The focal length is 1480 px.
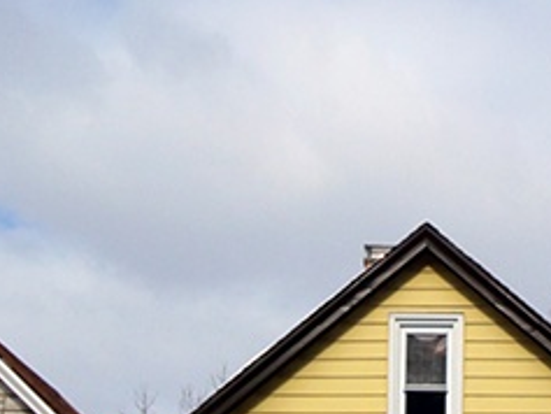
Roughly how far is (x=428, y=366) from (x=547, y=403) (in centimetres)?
146

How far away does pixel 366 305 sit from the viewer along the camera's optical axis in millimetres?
17670

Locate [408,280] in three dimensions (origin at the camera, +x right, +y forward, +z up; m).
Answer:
(1.59, 17.72, -0.88)

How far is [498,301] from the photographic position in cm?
1731

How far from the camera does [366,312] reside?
1769 cm

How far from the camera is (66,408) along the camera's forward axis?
62.8 ft

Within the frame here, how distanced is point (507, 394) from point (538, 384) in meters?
0.37

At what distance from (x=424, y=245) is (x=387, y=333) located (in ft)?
3.76

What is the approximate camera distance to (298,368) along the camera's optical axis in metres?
17.5

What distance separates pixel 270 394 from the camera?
57.1ft

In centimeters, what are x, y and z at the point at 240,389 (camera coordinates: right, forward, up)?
(-39, 1724, -211)

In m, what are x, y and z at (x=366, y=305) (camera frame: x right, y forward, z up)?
(1.09, 17.67, -1.18)

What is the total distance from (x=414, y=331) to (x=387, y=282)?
673mm

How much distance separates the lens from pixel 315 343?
691 inches

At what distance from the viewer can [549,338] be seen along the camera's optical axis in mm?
17129

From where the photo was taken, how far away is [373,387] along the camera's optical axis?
17357 mm

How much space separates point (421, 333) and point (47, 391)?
492cm
